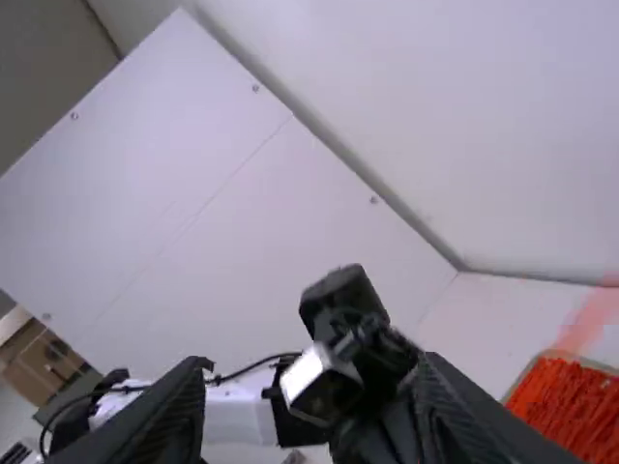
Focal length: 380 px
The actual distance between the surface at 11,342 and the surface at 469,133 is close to 329 centimetres.
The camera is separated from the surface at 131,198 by 90 centimetres.
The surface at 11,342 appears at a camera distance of 267 centimetres.
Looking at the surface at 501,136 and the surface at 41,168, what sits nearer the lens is the surface at 501,136.
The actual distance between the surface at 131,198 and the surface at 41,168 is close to 21 centimetres.
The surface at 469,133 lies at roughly 60 centimetres from the camera.
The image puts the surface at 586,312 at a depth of 59 centimetres.
